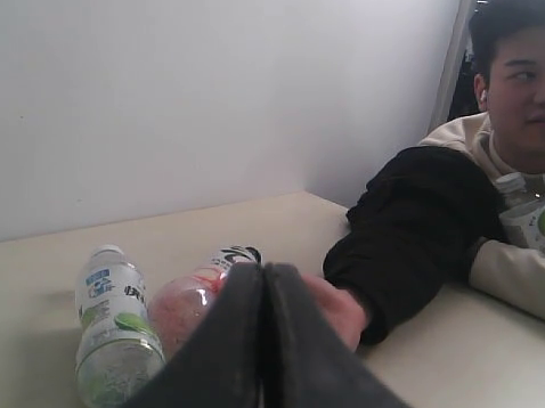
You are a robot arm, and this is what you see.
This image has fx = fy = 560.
Query: Has point x=377, y=59 got more than 240 centimeters of space between it and the camera? Yes or no?
Result: No
Query: Which one is closer up, point x=82, y=33 or point x=118, y=320?
Result: Point x=118, y=320
Query: how far away is point x=96, y=149 from the camera in this shot
In cm, please. Round it.
Result: 80 centimeters
